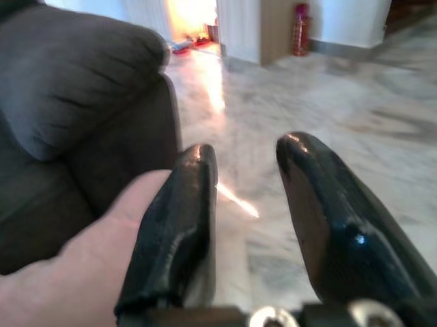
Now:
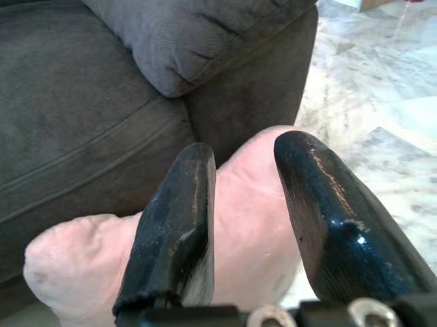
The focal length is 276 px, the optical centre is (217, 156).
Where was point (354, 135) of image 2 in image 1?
[258, 170]
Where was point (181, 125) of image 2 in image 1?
[59, 182]
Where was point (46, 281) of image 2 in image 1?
out of view
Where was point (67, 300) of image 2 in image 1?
out of view
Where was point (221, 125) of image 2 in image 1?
[105, 177]
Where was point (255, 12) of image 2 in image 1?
[99, 91]
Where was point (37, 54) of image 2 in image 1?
out of view
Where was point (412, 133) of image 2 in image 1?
hidden
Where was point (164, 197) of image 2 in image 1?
on the gripper
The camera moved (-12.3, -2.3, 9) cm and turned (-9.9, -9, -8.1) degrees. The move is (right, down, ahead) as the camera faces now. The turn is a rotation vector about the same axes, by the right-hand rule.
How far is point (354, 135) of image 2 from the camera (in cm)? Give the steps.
Same point in image 1: (258, 170)
Lens distortion: small
With the camera's turn undone = (258, 170) rotated by (9.9, 9, 8.1) degrees = (305, 131)
Shift in x = 305 − 354 = -49 px
Pixels from centre = 305 − 217 = 88 px
Depth = (focal length × move right − pixels from centre × move ahead) ÷ shift = (276 × (-12.3) − 88 × 9) ÷ (-49) = (-3394.8 − 792) ÷ (-49) = -4186.8 ÷ (-49) = 85.4 cm
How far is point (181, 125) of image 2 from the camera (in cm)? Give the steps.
Same point in image 1: (59, 182)
Lens distortion: small
With the camera's turn undone = (59, 182) rotated by (9.9, 9, 8.1) degrees = (113, 116)
Shift in x = 113 − 181 = -68 px
Pixels from centre = 113 − 217 = -104 px
Depth = (focal length × move right − pixels from centre × move ahead) ÷ shift = (276 × (-12.3) − (-104) × 9) ÷ (-68) = (-3394.8 − (-936)) ÷ (-68) = -2458.8 ÷ (-68) = 36.2 cm
